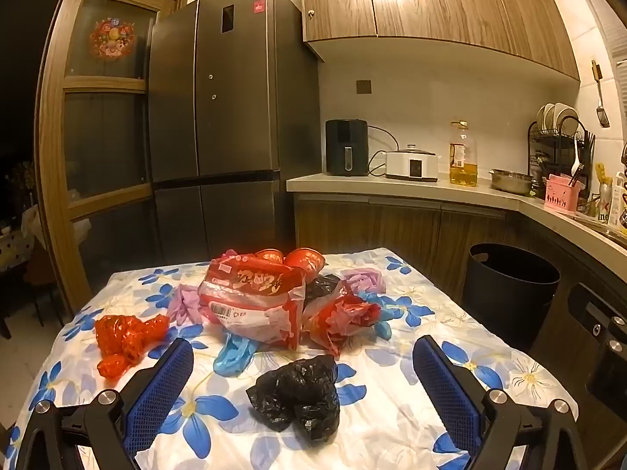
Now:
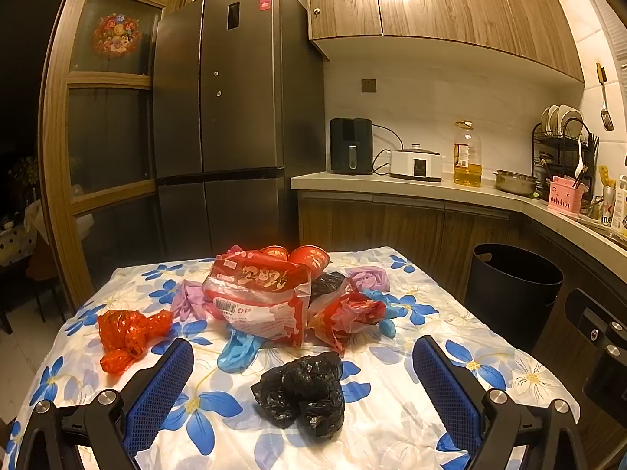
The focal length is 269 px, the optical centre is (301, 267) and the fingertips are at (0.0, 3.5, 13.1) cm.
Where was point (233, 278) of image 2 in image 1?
[228, 282]
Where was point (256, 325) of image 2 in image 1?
[252, 328]
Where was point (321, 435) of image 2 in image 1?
[317, 437]
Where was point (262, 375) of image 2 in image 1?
[257, 378]
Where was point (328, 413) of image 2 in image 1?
[323, 416]
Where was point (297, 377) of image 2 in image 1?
[291, 381]
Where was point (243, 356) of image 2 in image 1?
[239, 359]
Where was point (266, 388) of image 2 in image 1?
[262, 391]
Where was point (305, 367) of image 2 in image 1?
[300, 371]
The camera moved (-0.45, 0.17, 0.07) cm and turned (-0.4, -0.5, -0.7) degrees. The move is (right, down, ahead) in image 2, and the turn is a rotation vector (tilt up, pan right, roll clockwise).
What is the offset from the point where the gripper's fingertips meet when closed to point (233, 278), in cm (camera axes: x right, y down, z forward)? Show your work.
In image 1: (228, 282)
Lens distortion: small
With the camera's turn undone = (228, 282) rotated by (0.4, 0.5, 0.7) degrees = (230, 279)
Disparity in x = 230 - 233 = -3 px, too small to triangulate
Depth ≈ 36.5 cm
Right of the camera ≈ -9.5 cm
Down from the camera ≈ 1.5 cm
From the fingertips = (right, down, depth) - fingertips = (-9.5, 1.5, 36.5) - (0.0, 3.5, 13.1) = (-9.5, -2.0, 23.4) cm
Between the fingers? no
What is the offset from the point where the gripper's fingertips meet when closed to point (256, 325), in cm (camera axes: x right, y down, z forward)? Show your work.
In image 1: (252, 328)
Lens distortion: small
With the camera's turn undone = (252, 328) rotated by (0.4, 0.5, 0.7) degrees = (254, 325)
Disparity in x = 254 - 256 = -2 px, too small to triangulate
Depth ≈ 32.9 cm
Right of the camera ≈ -5.6 cm
Down from the camera ≈ 7.3 cm
From the fingertips = (right, down, depth) - fingertips = (-5.6, 7.3, 32.9) - (0.0, 3.5, 13.1) = (-5.6, 3.8, 19.8) cm
Between the fingers? no
